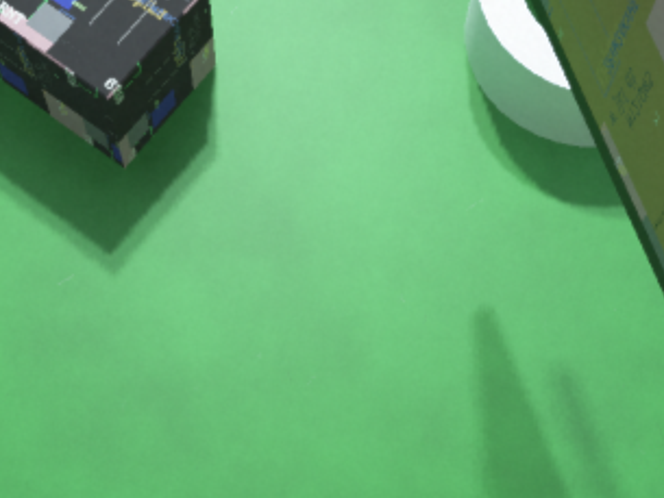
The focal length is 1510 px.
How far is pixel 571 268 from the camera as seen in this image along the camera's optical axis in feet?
2.200

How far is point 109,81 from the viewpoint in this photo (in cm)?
62.4

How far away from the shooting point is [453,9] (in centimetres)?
71.8

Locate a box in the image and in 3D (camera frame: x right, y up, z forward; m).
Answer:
(59, 3), at (-0.114, 0.103, 0.637)

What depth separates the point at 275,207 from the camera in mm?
678

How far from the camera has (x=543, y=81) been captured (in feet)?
2.146
